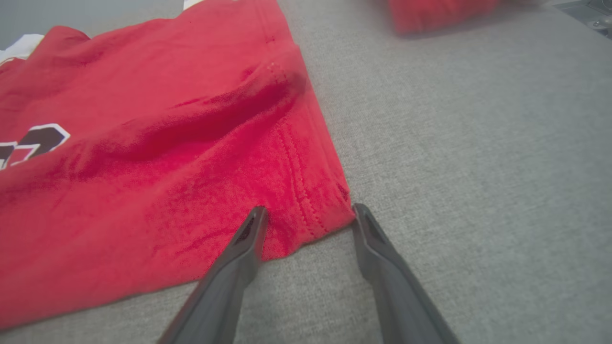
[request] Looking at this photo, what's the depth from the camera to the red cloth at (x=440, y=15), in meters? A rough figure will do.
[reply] 0.14 m
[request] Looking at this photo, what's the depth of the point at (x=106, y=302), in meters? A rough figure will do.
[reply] 0.10 m
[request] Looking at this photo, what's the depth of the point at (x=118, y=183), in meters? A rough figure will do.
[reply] 0.11 m
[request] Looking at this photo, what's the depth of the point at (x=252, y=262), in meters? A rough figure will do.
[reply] 0.08 m
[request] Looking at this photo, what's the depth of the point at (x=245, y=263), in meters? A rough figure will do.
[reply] 0.08 m
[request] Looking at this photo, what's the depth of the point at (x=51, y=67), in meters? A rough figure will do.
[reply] 0.16 m
